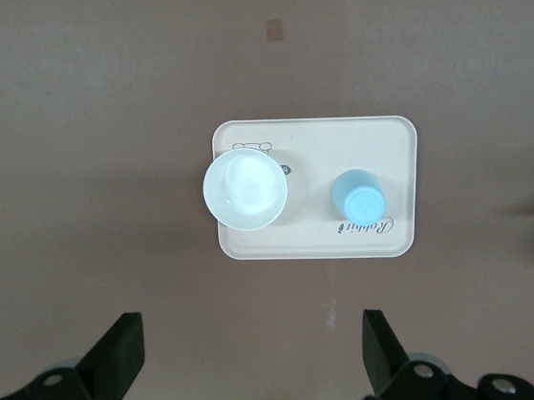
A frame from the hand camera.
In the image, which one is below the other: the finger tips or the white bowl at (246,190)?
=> The finger tips.
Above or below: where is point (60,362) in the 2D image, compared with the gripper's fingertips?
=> Below.
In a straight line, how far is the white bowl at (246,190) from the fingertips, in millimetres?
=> Roughly 405 mm.
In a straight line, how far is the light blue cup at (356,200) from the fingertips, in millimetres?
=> Roughly 344 mm.
